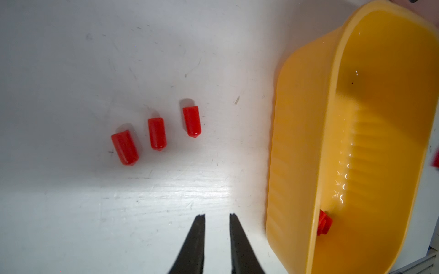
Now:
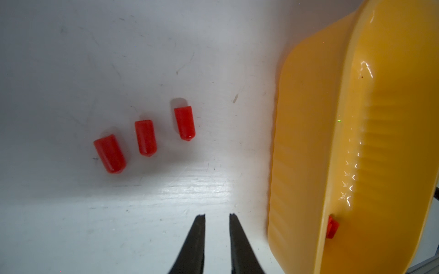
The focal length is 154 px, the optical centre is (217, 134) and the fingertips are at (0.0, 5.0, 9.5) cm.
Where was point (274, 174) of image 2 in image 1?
[272, 171]
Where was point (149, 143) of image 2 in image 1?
[160, 139]
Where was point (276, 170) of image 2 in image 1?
[275, 167]
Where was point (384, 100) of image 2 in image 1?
[373, 104]
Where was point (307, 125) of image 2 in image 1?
[301, 124]
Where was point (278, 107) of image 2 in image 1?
[276, 109]
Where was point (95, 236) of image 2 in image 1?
[107, 225]
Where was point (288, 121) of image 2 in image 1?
[285, 121]
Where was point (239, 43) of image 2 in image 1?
[241, 50]
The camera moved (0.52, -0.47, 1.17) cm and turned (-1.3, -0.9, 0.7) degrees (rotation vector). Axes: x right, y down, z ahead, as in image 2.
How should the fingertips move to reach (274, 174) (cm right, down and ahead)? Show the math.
Match in image 1: (272, 171)
Lens distortion: small
With the camera's turn undone = (272, 171) rotated by (1.3, 0.9, -0.7) degrees = (275, 167)
Parallax in y = 167 - 174 = -7 px, too small to triangulate
Estimated depth: about 14.6 cm
Right of the camera: about 5.4 cm
Down from the camera: about 3.6 cm
From the fingertips = (right, down, depth) - fingertips = (5.4, 3.6, 14.6) - (0.0, 5.0, 9.5) = (5.4, -1.4, 5.1) cm
Between the fingers? no
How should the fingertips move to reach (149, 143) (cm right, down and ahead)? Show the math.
Match in image 1: (160, 139)
Lens distortion: small
With the camera's turn undone = (160, 139) rotated by (1.3, 0.9, -0.7) degrees = (163, 136)
Parallax in x = 163 - 149 = 14 px
Pixels from centre = 163 - 217 = -54 px
Depth = (focal length * move right - pixels from centre * move ahead) / parallax = (154 * 0.52 - (-54) * 1.17) / 14 = (80.08 - (-63.18)) / 14 = 143.26 / 14 = 10.2 cm
Right of the camera = (x - centre x) * depth / focal length = (149 - 217) * 10.2 / 154 = -4.5 cm
Down from the camera = (y - centre y) * depth / focal length = (143 - 134) * 10.2 / 154 = 0.6 cm
From the fingertips = (right, down, depth) - fingertips = (-4.5, 0.6, 10.2) - (0.0, 5.0, 9.5) = (-4.5, -4.4, 0.7) cm
Between the fingers? no
